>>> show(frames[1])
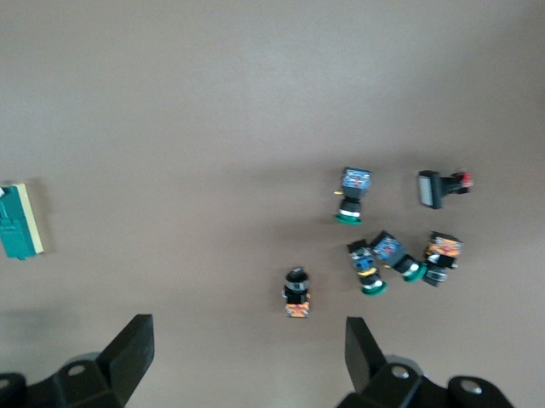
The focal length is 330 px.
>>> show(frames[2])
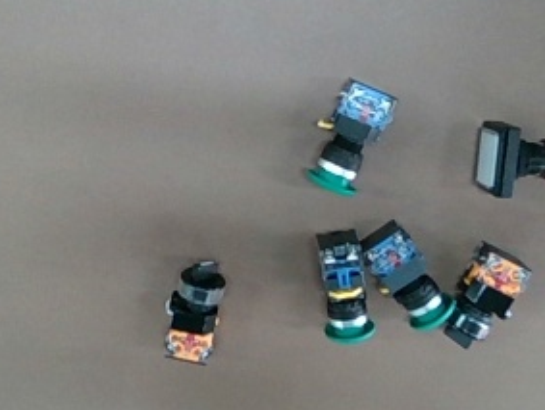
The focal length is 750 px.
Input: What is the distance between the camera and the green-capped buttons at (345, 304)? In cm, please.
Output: 55.5
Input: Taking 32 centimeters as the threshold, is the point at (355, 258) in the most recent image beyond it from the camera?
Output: Yep
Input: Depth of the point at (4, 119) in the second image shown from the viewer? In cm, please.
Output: 53.9
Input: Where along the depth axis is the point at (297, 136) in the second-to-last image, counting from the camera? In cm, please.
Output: 47.0
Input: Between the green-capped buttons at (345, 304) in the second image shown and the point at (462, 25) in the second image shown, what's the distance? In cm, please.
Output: 21.8
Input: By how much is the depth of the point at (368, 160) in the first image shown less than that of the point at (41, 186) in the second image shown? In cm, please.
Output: 8.5
